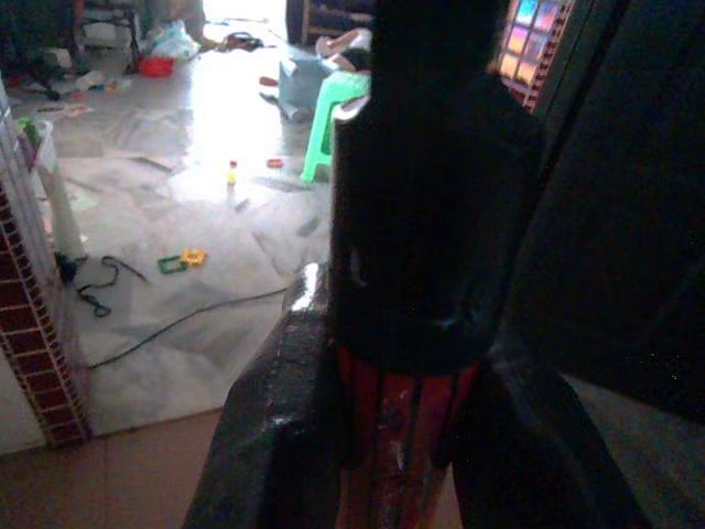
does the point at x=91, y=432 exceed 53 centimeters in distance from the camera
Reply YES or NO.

YES.

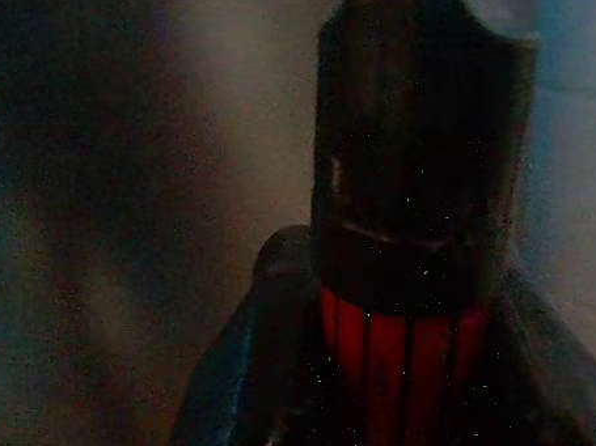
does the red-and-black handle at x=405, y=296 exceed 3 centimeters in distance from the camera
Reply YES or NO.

YES.

